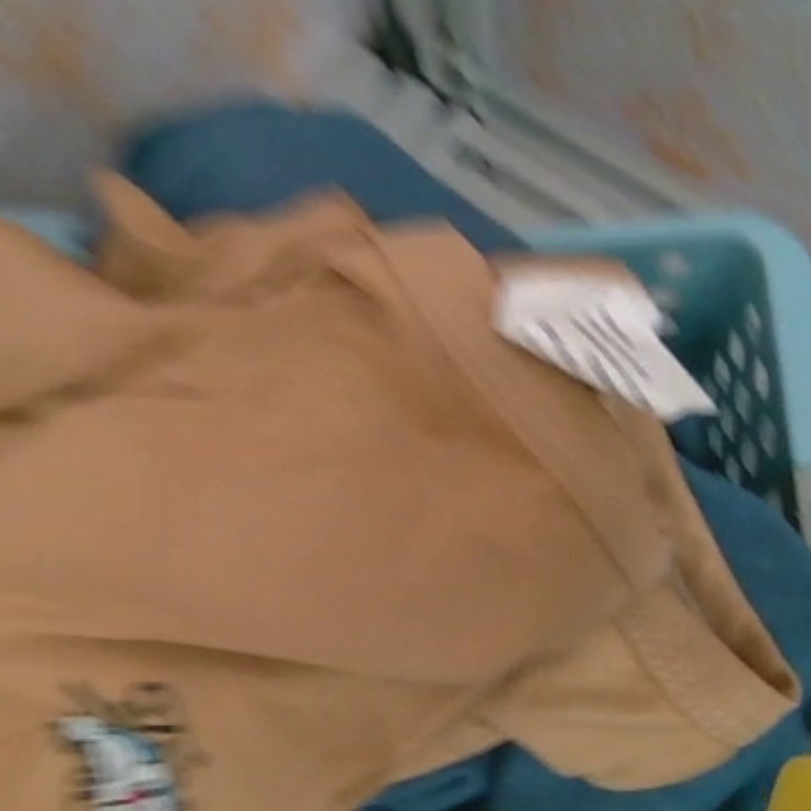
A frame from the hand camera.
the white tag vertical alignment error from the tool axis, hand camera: up: 31 mm
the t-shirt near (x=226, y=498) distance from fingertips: 83 mm
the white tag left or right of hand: right
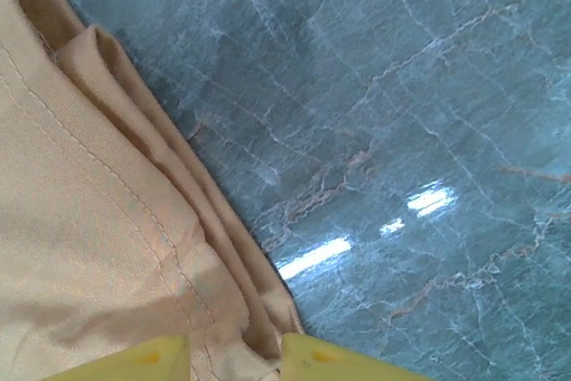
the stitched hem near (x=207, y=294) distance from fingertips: 31 mm
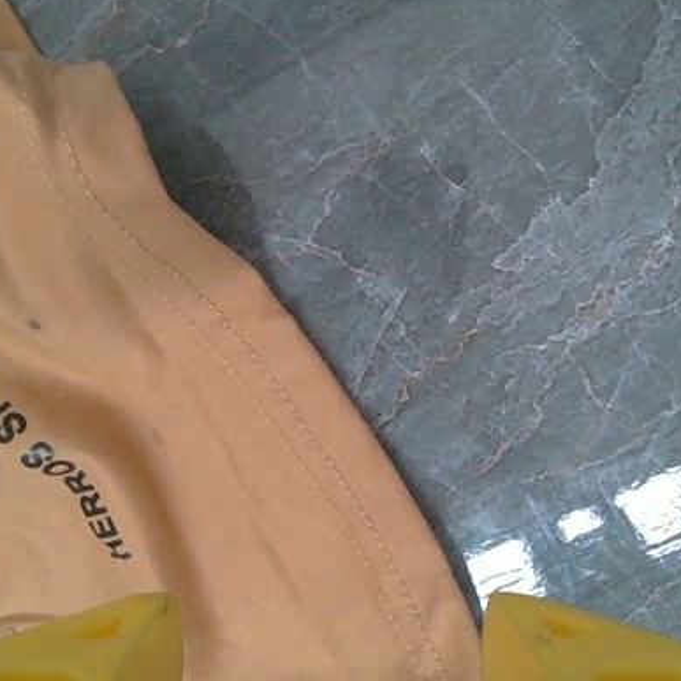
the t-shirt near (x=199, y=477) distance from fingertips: 83 mm
